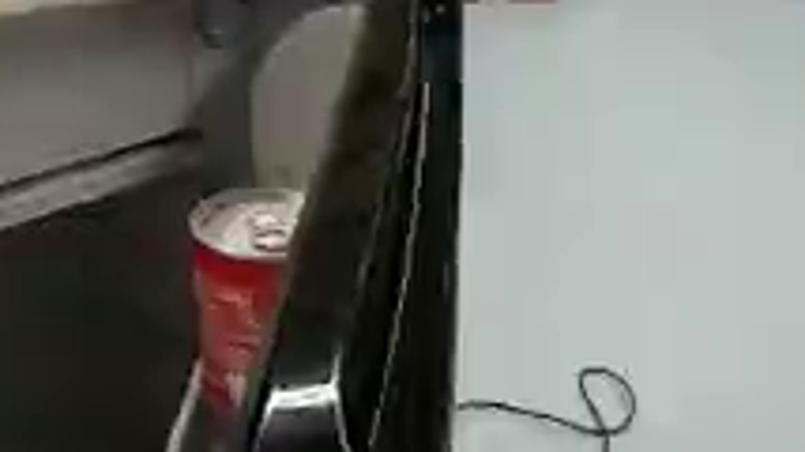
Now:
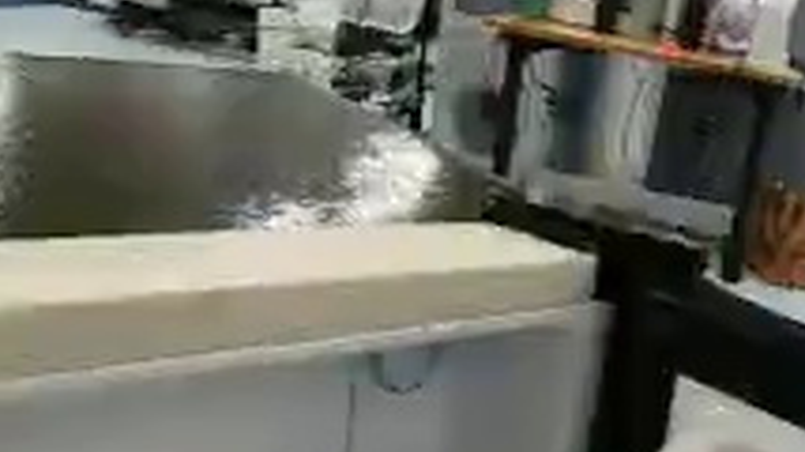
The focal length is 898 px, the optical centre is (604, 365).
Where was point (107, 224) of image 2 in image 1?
out of view
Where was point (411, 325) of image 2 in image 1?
out of view
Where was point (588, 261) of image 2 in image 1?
out of view
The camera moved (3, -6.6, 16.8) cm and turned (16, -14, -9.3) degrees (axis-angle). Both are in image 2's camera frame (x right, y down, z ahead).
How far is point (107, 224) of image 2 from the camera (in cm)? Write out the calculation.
Match in image 1: out of view, so can't triangulate
Depth ≈ 30.1 cm
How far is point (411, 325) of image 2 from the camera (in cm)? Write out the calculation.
Match in image 1: out of view, so can't triangulate
Depth ≈ 32.0 cm
